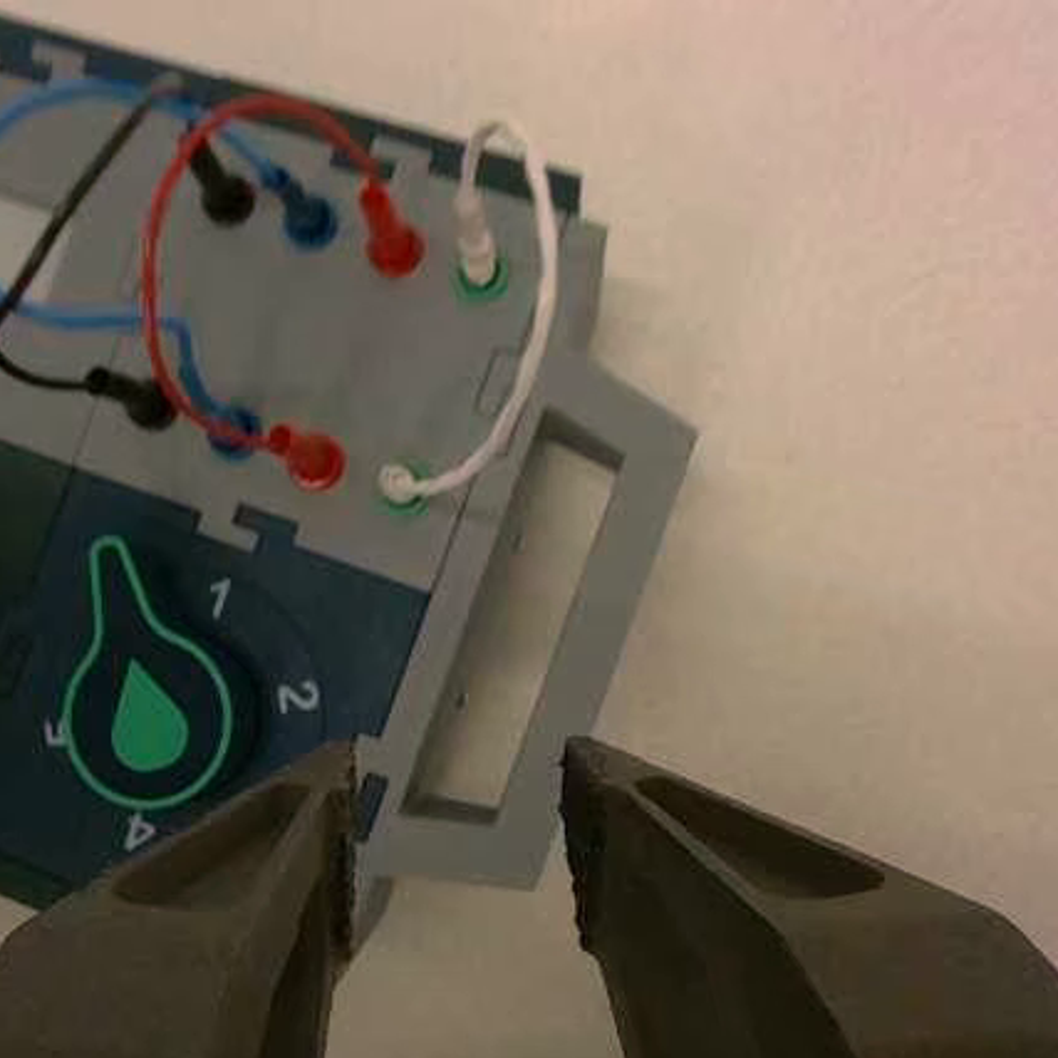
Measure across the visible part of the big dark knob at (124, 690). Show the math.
Real span ≈ 3.9 cm
Endpoints: (68, 740), (189, 634)
Apparent span = √((189 − 68)² + (740 − 634)²) = 161 px
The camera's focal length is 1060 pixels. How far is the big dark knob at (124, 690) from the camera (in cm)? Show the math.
Depth = focal length × real span / apparent span = 1060 × 3.9 / 161 = 25.7 cm
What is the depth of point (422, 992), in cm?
33.5
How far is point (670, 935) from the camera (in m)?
0.101
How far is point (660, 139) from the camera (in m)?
0.346
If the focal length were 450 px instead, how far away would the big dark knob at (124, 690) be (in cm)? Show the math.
Depth = focal length × real span / apparent span = 450 × 3.9 / 161 = 10.9 cm
